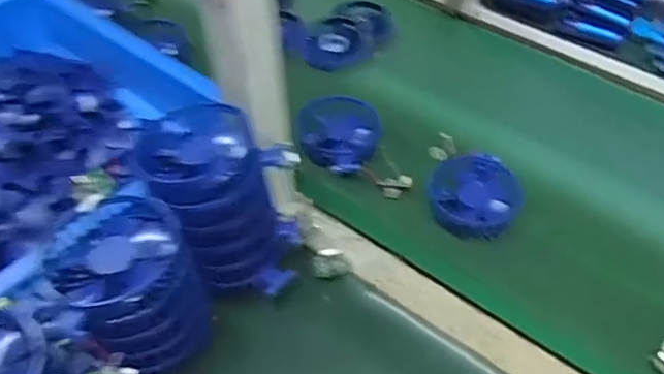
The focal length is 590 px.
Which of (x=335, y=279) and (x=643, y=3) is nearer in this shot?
(x=335, y=279)

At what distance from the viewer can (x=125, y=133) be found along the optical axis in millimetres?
640

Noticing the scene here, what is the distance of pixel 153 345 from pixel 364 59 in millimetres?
428

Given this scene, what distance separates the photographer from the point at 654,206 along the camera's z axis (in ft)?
2.027

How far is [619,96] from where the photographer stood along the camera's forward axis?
70.5 cm

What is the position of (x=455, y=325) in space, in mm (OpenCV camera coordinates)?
(105, 117, 497)

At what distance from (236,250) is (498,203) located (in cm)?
24.9

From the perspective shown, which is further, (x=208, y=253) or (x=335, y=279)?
(x=335, y=279)

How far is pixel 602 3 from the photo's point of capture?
0.801m

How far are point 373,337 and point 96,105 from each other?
1.306 ft

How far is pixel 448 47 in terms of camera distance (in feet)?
2.472

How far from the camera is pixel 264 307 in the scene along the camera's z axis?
1.642 ft

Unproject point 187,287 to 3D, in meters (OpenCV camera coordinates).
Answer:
(-0.106, 0.074, 0.451)

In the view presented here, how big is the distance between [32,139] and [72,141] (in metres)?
0.040

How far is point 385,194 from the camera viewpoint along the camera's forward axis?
1.958ft

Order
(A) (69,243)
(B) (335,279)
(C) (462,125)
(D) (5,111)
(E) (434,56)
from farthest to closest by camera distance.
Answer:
(E) (434,56) > (C) (462,125) > (D) (5,111) > (B) (335,279) > (A) (69,243)

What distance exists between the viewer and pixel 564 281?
533mm

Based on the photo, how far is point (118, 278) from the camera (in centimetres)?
41.0

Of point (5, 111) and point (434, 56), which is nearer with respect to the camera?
point (5, 111)

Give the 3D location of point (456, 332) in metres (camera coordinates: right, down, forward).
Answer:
(0.106, 0.122, 0.494)

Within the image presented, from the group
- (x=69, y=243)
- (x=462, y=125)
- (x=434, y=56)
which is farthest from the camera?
(x=434, y=56)

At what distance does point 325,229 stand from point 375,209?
58 mm

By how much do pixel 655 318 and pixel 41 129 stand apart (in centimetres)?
59.1
